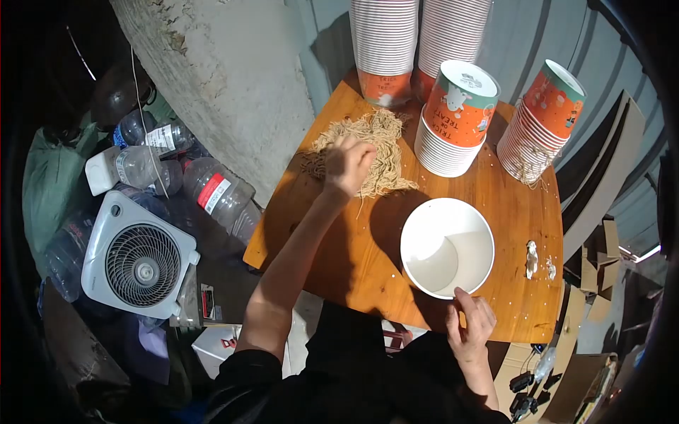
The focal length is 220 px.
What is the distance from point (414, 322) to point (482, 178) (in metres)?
0.40

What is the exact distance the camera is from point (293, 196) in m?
0.52

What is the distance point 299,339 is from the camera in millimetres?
957

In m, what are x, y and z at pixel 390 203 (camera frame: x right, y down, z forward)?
(0.109, -0.003, 0.492)

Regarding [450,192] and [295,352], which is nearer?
[450,192]

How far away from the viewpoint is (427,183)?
505 millimetres

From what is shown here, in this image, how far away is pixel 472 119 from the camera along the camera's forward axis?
1.097 feet

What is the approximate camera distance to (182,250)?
1.745ft

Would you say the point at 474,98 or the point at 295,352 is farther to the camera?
the point at 295,352

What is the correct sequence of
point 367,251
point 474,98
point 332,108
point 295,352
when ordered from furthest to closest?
1. point 295,352
2. point 332,108
3. point 367,251
4. point 474,98

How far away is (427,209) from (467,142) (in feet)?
0.60

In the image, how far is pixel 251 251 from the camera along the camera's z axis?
0.47 meters

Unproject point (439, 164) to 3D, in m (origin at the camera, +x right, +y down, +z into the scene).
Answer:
(0.234, -0.097, 0.484)

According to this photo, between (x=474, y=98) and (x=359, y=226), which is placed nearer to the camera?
(x=474, y=98)

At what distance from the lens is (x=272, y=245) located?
47.5 centimetres

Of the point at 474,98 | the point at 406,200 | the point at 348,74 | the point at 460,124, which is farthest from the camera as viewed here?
the point at 348,74

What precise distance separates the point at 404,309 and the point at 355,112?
0.55 m

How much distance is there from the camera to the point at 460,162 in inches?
18.54

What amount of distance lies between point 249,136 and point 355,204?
1.603 ft

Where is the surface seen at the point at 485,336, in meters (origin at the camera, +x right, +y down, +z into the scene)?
(0.208, 0.193, 0.222)

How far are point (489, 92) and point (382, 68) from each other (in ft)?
0.95

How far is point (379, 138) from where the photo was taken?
47.6 cm

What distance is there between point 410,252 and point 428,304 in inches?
4.59
